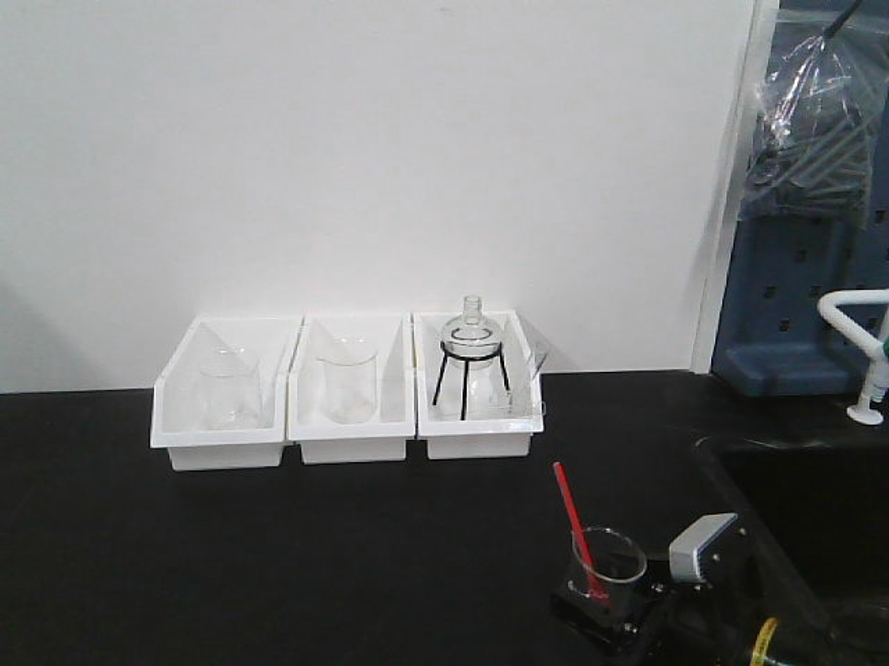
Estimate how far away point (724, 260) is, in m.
1.011
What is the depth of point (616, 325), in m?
1.047
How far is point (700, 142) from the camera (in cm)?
95.2
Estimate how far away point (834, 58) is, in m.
0.868
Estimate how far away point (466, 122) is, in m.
0.910
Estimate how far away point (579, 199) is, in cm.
96.6
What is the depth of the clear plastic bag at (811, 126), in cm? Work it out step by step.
Actual size ≈ 22.6 cm
Edge pixels: (804, 217), (818, 36)
Apparent size = √((818 − 804)² + (217 − 36)²) = 182 px
Focal length ≈ 680 px
Distance from the camera = focal length × actual size / apparent size = 680 × 22.6 / 182 = 84.4 cm
